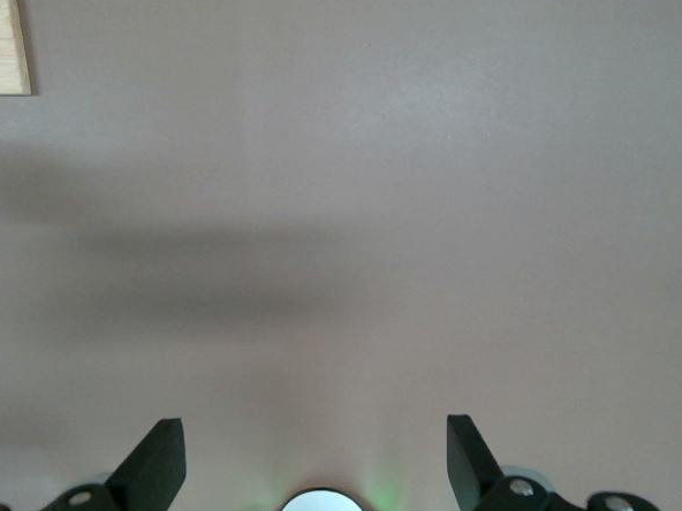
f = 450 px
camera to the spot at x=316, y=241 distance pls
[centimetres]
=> 62.0 cm
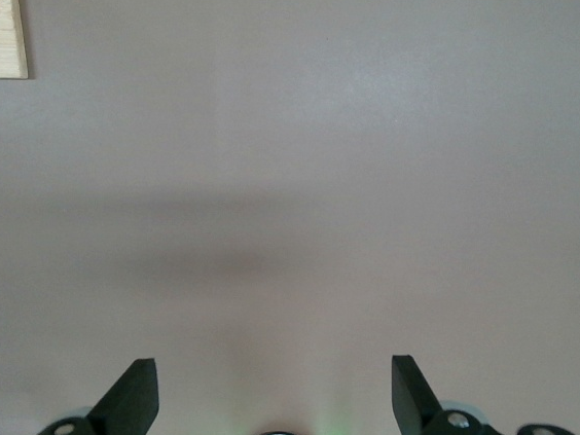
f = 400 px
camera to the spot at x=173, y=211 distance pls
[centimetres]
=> 63.1 cm
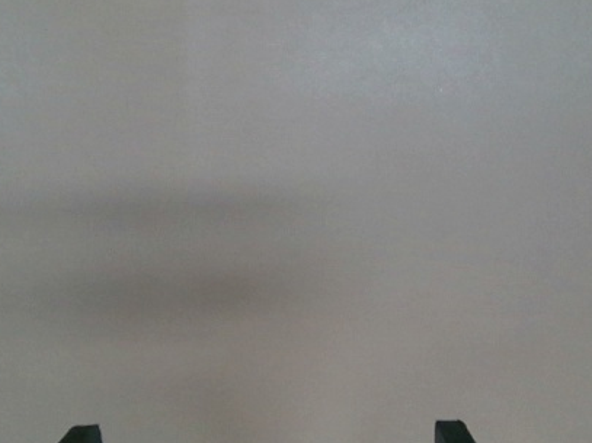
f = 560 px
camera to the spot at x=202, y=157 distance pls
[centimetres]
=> 61.4 cm
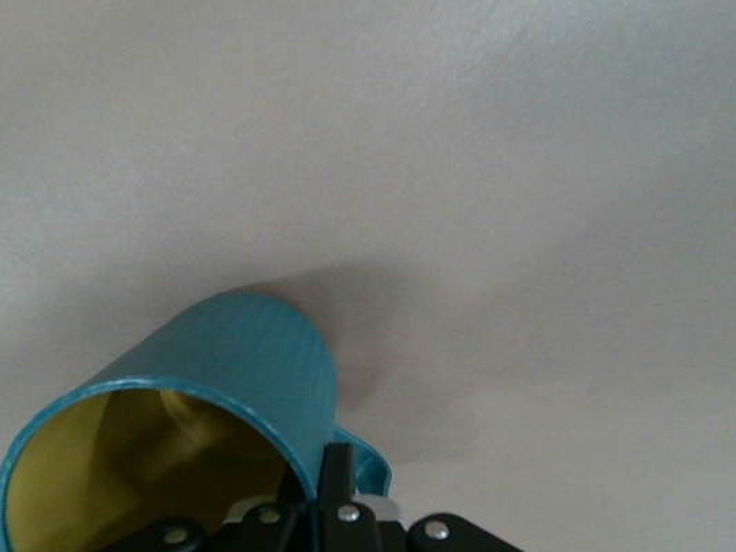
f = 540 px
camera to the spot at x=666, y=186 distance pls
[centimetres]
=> 19.8 cm
